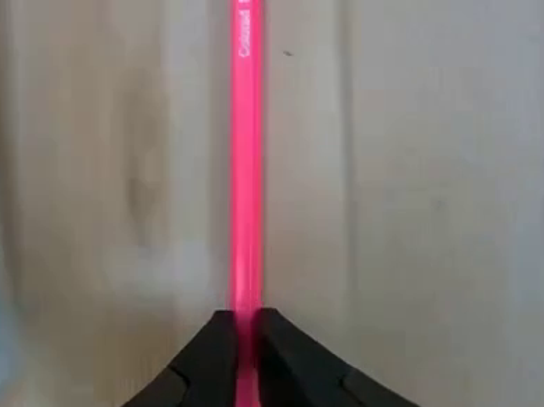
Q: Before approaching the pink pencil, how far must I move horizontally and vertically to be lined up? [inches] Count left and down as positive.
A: [+0.1, -0.9]
